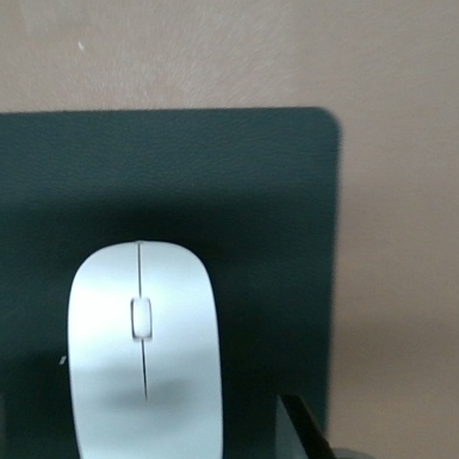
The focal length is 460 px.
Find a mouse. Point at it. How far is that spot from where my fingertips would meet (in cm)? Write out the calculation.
Where the fingertips would meet: pixel (141, 405), depth ≈ 16.4 cm
Mouse: pixel (144, 339), depth ≈ 18.0 cm
Ahead = object depth - fingertip depth = 18.0 - 16.4 = 1.6 cm
Right of the fingertips ≈ 0.0 cm
Down from the fingertips ≈ -2.0 cm
Total distance = √(ahead² + right² + down²) = √(1.6² + 0.0² + (-2.0)²) = 2.6 cm
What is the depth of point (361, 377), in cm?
20.1
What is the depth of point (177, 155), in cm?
18.3
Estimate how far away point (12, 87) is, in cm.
17.8
